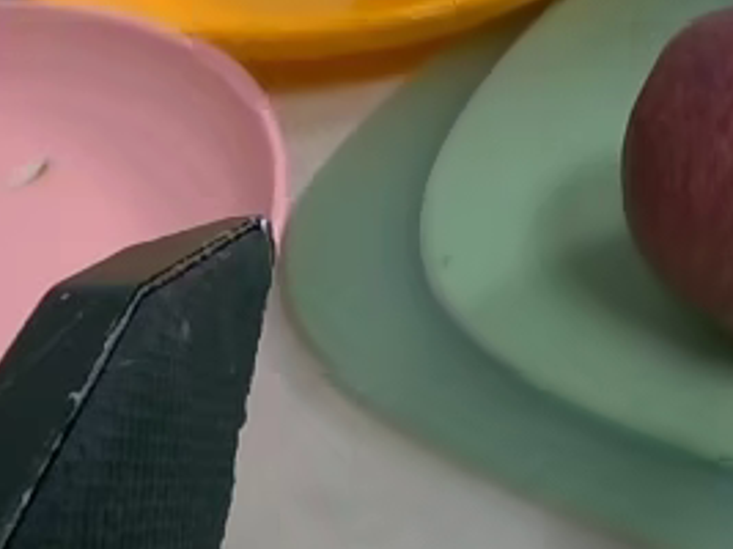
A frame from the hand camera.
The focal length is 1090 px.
> i need the depth for the surface at [328, 371]
[A] 198 mm
[B] 92 mm
[A]
> The surface at [599, 59] closer than the surface at [341, 531]?
[A] No
[B] Yes
[A]
> Camera distance of the surface at [531, 303]?
[A] 200 mm
[B] 49 mm
[C] 99 mm
[A]
